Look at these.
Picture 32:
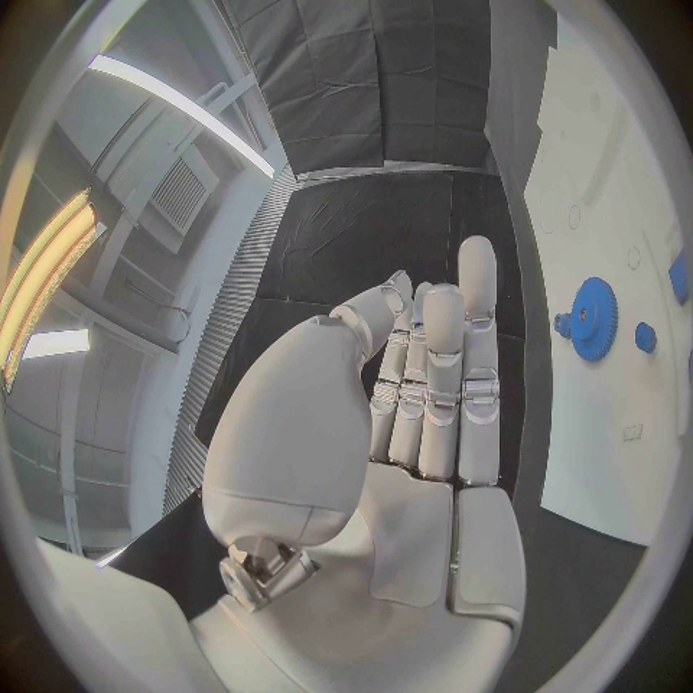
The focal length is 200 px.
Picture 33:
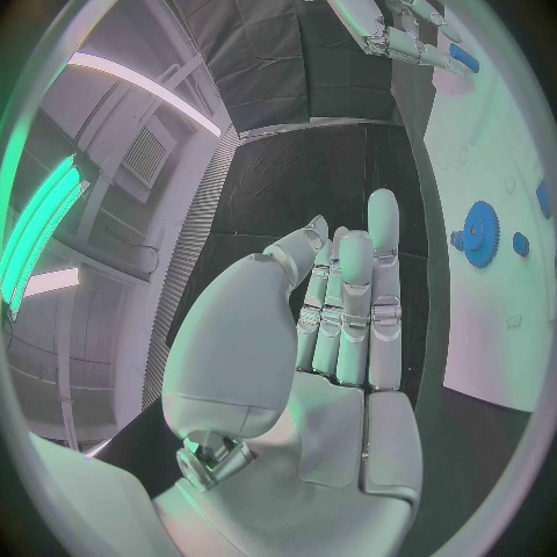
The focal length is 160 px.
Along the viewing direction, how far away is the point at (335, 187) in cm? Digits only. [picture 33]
80.1

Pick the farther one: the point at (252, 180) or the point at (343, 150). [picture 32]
point at (252, 180)

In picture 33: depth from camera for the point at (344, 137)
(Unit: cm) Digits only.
86.5

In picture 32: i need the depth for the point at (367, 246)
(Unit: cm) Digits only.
90.9

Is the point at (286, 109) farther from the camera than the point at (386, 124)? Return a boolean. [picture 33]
true

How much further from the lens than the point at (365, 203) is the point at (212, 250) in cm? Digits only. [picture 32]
40.4

